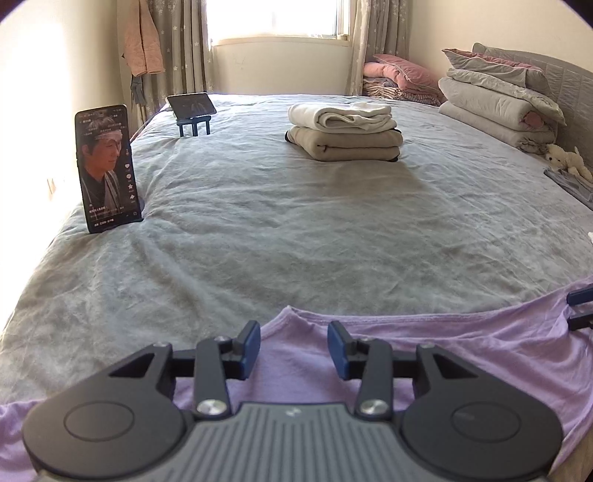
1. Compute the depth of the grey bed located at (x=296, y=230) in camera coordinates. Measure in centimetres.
29.8 cm
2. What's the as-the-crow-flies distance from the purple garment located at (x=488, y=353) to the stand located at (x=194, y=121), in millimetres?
746 mm
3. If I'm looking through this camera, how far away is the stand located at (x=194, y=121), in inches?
24.5 in
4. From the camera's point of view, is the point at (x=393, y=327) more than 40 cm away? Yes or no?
No
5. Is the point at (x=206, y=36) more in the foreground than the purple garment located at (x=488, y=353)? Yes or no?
No
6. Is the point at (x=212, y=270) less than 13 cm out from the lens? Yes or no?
No
